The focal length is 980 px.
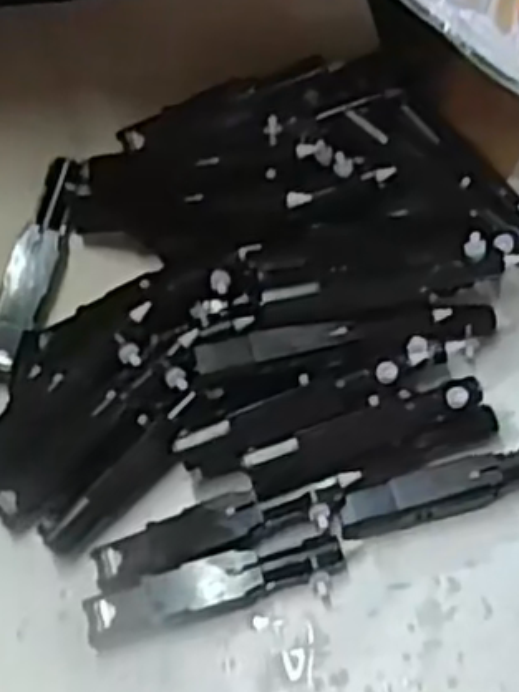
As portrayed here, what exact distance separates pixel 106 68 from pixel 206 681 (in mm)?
353

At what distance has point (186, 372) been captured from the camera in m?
0.489

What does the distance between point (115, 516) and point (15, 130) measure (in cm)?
22.8

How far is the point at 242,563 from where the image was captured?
1.476 feet

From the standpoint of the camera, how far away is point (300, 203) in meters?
0.474

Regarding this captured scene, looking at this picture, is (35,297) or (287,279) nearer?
(287,279)

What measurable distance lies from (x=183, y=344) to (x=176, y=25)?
8.35 inches

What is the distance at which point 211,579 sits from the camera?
0.447 metres

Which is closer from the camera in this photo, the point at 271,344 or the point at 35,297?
the point at 271,344

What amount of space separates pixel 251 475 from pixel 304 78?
8.58 inches

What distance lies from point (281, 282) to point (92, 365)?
0.332 feet

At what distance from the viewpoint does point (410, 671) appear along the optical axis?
0.438 metres

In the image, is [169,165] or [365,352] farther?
[169,165]

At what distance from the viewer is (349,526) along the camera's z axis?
46.6cm

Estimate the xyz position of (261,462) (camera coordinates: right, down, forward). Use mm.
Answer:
(1, 54, 458)

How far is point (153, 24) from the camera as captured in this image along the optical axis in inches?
23.32

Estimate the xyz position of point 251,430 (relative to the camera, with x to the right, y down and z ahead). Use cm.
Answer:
(-0.3, 4.0, 46.1)

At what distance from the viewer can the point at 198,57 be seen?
23.00 inches

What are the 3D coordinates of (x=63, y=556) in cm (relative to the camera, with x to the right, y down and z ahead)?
(-9.4, 10.2, 48.1)

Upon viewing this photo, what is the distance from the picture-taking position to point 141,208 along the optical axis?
1.707 feet

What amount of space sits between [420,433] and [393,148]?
149 millimetres
